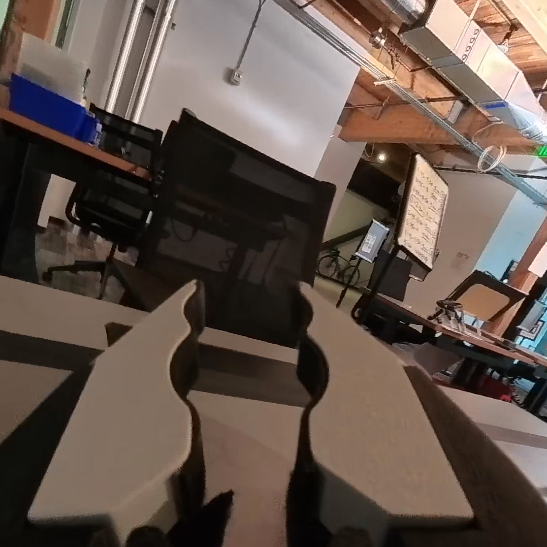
pixel (368, 374) depth (from camera) = 0.09 m
camera depth of the blue bin near (48, 104) = 1.29 m
camera-to-whiteboard near (423, 211) distance = 1.38 m
camera proximity pixel (198, 103) vs pixel (84, 221) = pixel (84, 221)
